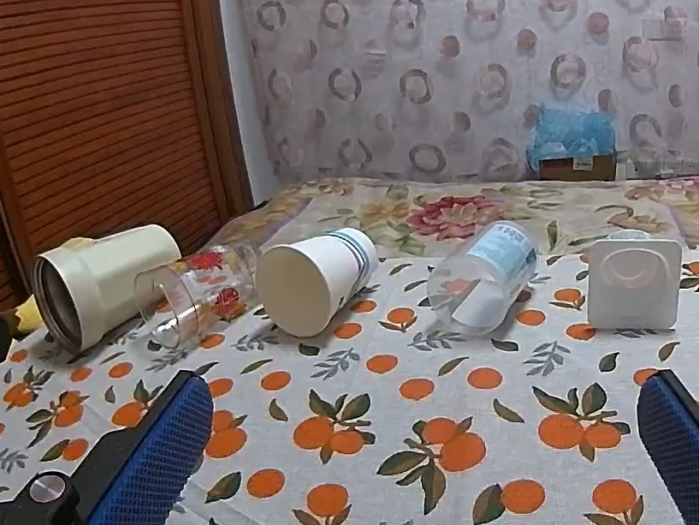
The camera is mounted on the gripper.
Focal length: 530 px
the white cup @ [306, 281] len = 91 mm.
